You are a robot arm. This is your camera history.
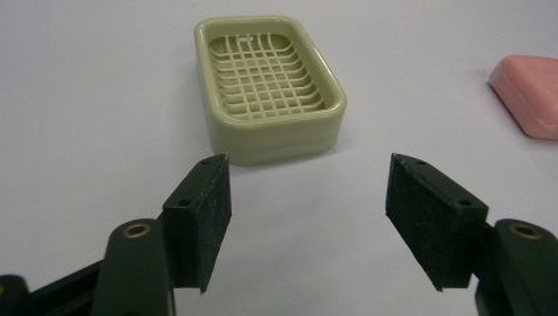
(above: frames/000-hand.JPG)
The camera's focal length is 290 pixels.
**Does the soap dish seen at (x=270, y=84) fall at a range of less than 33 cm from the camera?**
yes

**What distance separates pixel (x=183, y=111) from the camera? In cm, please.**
20.3 cm

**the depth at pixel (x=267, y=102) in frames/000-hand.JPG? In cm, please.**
19.1 cm

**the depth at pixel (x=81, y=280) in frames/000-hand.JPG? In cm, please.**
6.2 cm

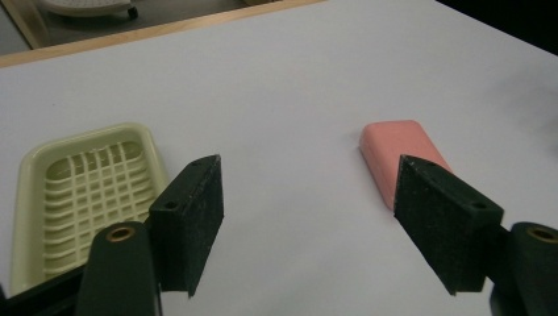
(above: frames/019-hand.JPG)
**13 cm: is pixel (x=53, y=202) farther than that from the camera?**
yes

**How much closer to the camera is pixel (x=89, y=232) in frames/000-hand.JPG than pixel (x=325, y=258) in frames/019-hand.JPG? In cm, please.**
5.2 cm

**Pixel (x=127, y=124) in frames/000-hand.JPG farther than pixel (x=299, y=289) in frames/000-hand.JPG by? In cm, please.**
5.3 cm

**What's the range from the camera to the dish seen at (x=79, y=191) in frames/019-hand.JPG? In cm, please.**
20.2 cm

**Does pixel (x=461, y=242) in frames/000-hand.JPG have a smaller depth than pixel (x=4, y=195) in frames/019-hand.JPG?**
yes

